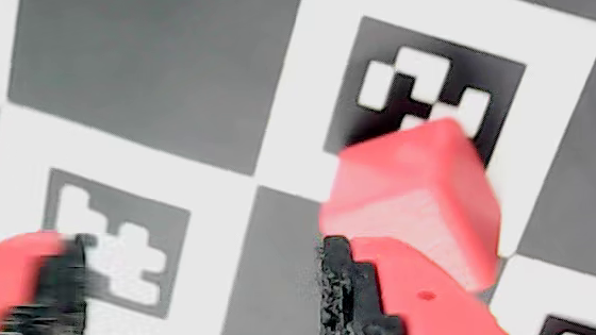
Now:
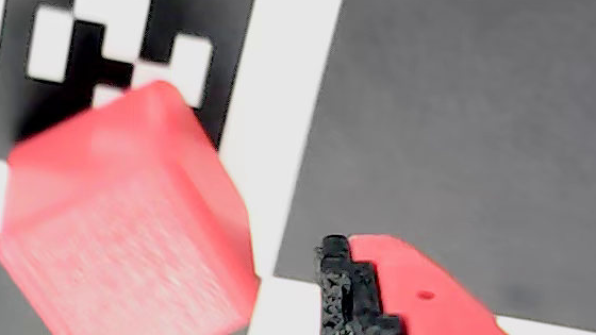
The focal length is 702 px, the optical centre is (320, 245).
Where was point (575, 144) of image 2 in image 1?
out of view
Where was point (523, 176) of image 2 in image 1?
out of view
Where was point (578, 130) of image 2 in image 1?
out of view
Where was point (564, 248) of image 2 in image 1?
out of view
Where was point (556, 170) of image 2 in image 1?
out of view
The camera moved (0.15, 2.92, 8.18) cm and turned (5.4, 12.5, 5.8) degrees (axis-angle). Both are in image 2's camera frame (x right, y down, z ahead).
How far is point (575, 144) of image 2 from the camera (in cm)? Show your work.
In image 1: out of view, so can't triangulate
Depth by eye ≈ 14.6 cm
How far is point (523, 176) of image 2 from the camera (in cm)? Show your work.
In image 1: out of view, so can't triangulate
Depth by eye ≈ 14.9 cm
